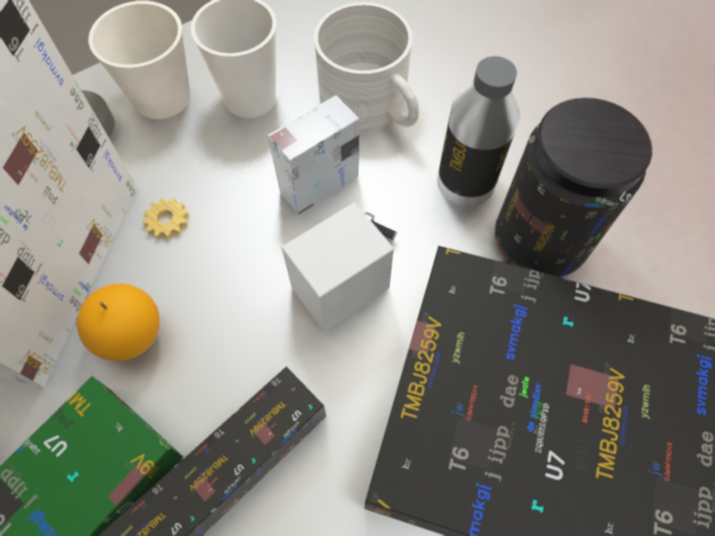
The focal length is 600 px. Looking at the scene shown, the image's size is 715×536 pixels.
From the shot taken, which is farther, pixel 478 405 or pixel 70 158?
pixel 70 158

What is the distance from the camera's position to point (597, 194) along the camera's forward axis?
409 mm

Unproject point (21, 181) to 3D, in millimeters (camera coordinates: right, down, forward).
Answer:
(-227, -58, 409)

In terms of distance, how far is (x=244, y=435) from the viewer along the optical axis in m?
0.43

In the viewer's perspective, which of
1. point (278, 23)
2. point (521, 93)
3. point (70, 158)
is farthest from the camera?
point (278, 23)

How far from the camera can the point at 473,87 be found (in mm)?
461

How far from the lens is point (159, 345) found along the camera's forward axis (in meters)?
0.50

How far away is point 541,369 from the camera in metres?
0.43

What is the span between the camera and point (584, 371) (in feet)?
1.42

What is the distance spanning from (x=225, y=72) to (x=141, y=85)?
0.08 meters

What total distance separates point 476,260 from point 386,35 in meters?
0.26

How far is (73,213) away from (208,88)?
0.22 metres

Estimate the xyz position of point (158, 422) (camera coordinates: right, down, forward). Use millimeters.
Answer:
(-155, 121, 472)

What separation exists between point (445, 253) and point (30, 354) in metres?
0.33

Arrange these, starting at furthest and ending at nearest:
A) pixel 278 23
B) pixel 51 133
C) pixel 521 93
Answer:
pixel 278 23 → pixel 521 93 → pixel 51 133

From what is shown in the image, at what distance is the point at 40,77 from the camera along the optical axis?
0.41m

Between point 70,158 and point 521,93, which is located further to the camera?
point 521,93

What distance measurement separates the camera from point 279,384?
447 millimetres

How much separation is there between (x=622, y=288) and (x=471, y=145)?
18.4cm

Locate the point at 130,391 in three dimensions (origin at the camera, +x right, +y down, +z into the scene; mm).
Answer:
(-181, 99, 483)

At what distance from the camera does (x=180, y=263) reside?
534mm

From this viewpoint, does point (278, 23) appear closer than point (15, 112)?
No

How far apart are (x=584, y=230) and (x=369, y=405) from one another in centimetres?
21.1
